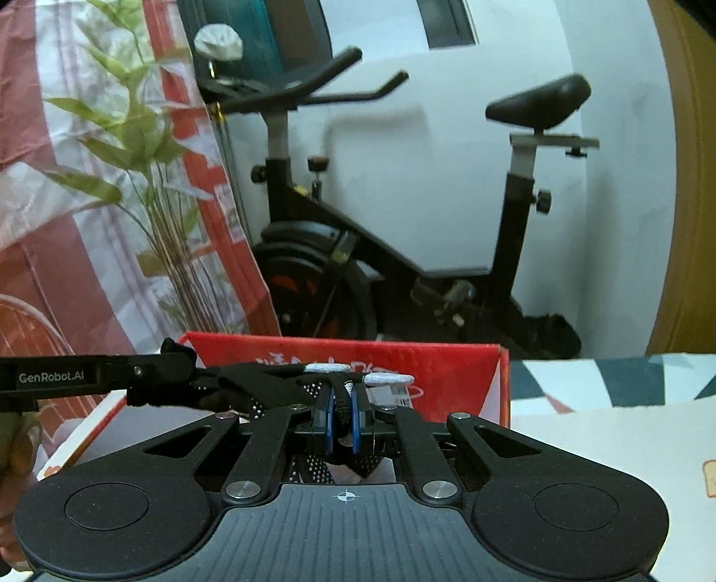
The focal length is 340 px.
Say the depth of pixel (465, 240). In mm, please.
951
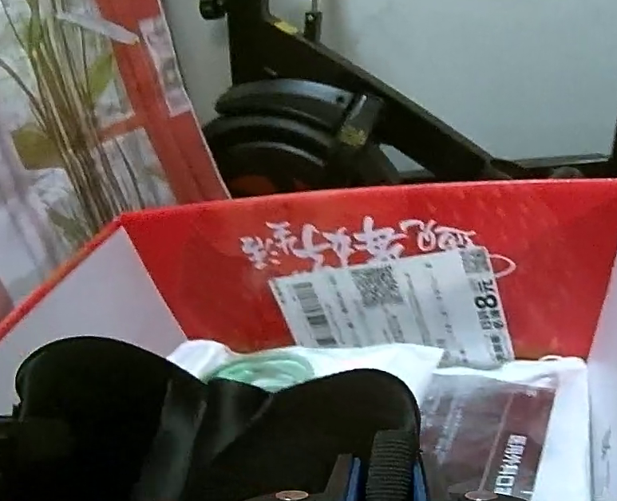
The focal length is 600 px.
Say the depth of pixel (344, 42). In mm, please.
1093
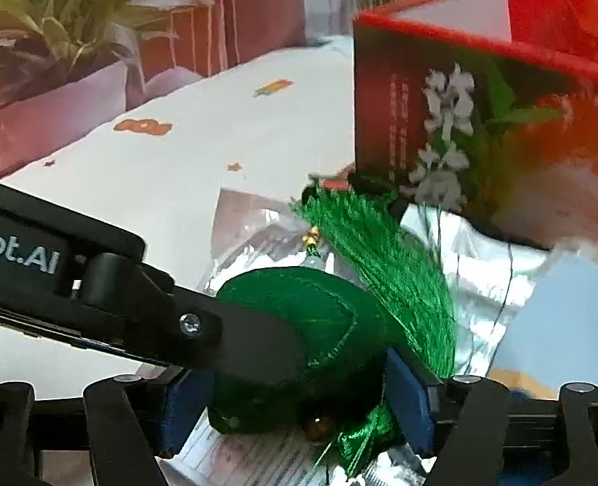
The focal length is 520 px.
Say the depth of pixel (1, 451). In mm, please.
68
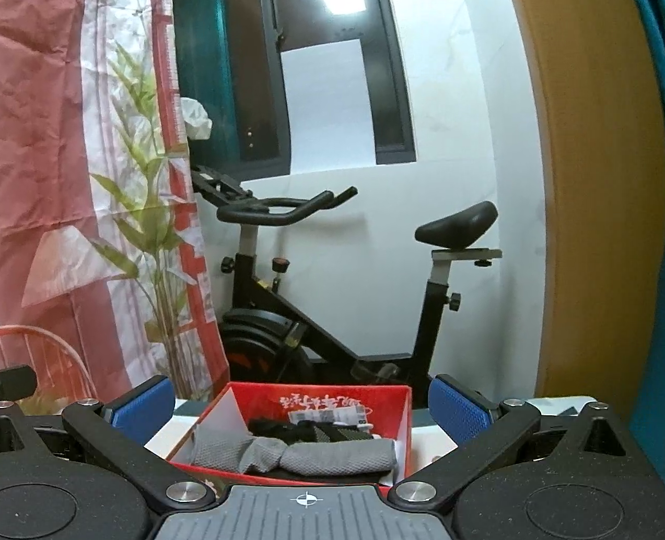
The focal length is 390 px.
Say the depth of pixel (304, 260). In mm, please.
1414
